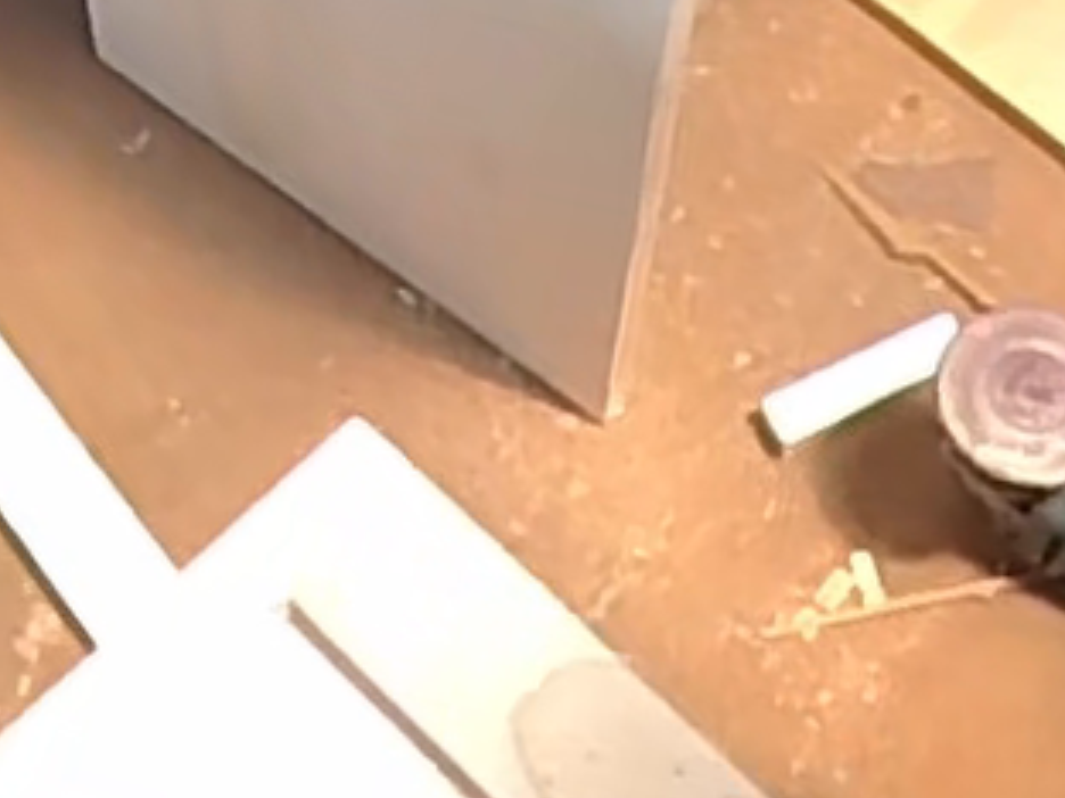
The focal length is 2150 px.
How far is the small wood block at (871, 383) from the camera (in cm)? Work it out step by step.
Edges: (757, 424), (960, 327)
Actual size ≈ 11.1 cm
Size in the image = √((960 - 757)² + (424 - 327)²) = 225 px
Depth = focal length · actual size / size in the image = 2150 · 11.1 / 225 = 106.1 cm
